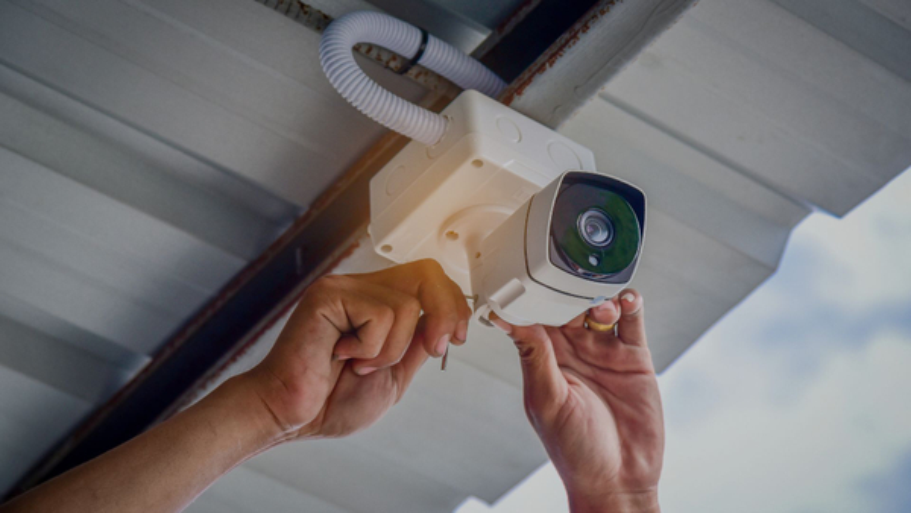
| direct distance the flexible conduit tube @ x=406, y=47–the metal beam @ x=230, y=316 | 29.4 cm |
| deeper object, point x=210, y=196 vs the white mounting box | Point x=210, y=196 |
| the flexible conduit tube depth | 78.2 cm |
| far object point x=520, y=267 vs point x=166, y=365 | Point x=166, y=365 |
